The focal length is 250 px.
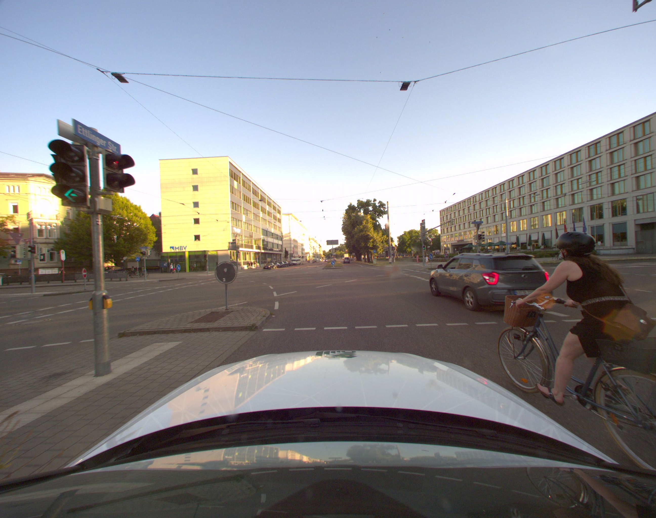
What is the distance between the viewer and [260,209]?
69.9 metres

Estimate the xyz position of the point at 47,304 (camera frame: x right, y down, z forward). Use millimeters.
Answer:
(-13794, 2233, 11889)

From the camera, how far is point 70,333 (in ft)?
20.1

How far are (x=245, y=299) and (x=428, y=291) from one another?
7.73 metres

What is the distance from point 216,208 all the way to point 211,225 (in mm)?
3498

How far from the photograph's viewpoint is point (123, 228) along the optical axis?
43902mm

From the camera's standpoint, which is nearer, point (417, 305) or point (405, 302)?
point (417, 305)

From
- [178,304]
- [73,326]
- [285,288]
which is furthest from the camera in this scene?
[285,288]

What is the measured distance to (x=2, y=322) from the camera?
8.16 m

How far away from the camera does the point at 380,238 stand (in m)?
53.5

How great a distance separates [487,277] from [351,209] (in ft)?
194

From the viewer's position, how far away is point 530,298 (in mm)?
2357

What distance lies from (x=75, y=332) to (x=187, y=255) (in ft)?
142

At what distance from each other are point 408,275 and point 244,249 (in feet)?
151

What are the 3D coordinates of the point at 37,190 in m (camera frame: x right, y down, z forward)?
(-48.44, -10.84, 40.31)

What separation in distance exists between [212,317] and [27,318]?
7.80 metres

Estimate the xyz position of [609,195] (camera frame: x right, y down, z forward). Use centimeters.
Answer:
(5310, -1167, 4701)

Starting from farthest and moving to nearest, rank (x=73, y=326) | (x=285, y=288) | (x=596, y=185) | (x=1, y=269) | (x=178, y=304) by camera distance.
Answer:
1. (x=596, y=185)
2. (x=1, y=269)
3. (x=285, y=288)
4. (x=178, y=304)
5. (x=73, y=326)

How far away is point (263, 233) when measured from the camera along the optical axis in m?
72.6

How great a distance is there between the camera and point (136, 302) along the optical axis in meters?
10.9

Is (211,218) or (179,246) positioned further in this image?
(211,218)

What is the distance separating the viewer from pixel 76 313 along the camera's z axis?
9158 mm

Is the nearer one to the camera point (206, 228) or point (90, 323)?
point (90, 323)
